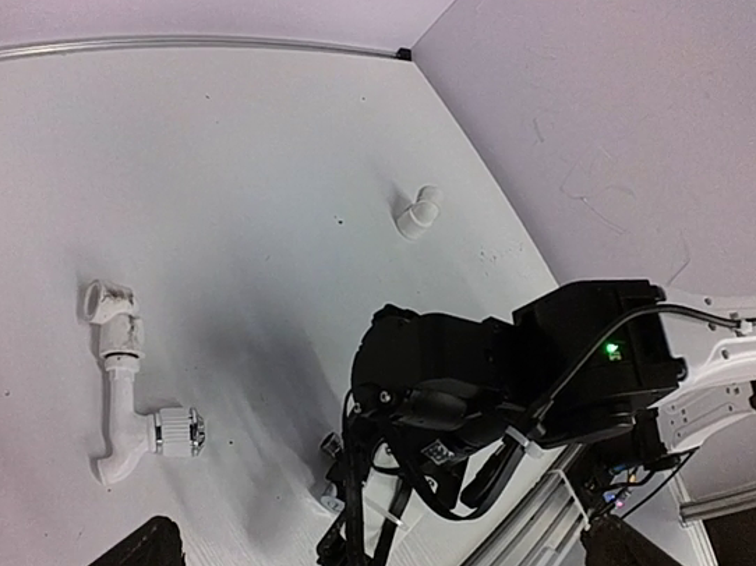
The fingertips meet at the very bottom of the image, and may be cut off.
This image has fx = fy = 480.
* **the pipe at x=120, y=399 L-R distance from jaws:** Left: 20.0 centimetres.
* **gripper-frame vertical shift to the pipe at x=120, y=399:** Down: 10.8 centimetres.
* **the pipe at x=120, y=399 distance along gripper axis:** 18.6 centimetres.
